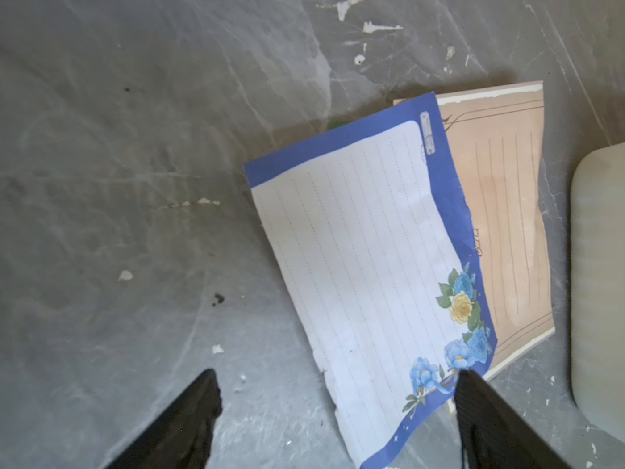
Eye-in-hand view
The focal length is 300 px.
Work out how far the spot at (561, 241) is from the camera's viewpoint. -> about 24.0 centimetres
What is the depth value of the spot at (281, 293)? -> about 15.3 centimetres
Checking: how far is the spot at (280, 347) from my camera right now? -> about 15.4 centimetres
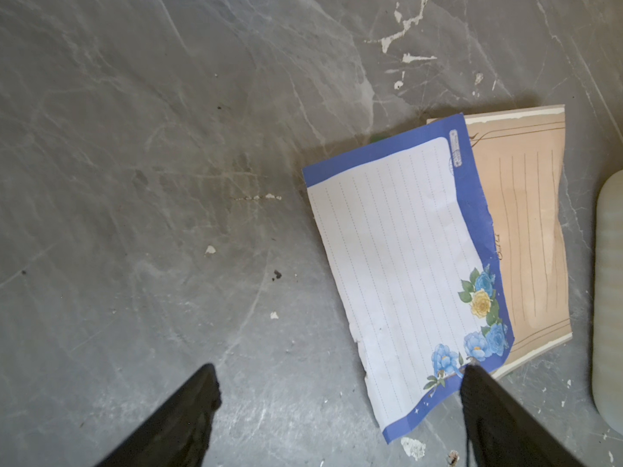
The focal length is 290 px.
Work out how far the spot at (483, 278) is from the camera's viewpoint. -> about 19.6 centimetres
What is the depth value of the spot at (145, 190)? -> about 15.1 centimetres
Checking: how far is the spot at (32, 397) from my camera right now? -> about 14.2 centimetres
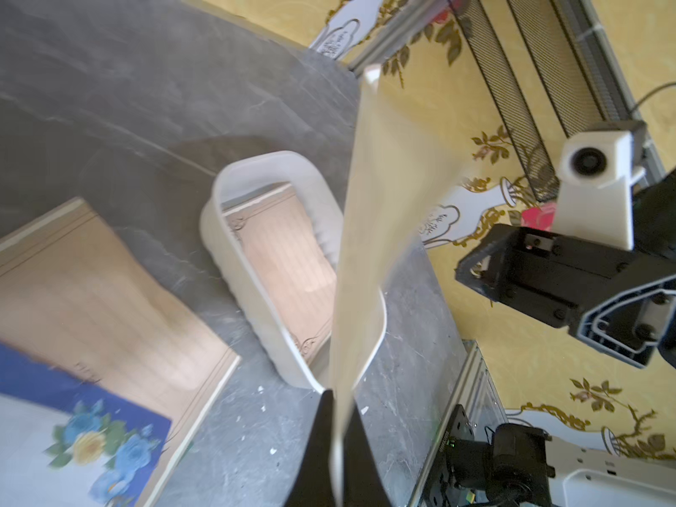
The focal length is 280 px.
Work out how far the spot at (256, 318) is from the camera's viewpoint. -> about 27.5 centimetres
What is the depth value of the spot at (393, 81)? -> about 70.9 centimetres
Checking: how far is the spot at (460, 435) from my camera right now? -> about 52.6 centimetres
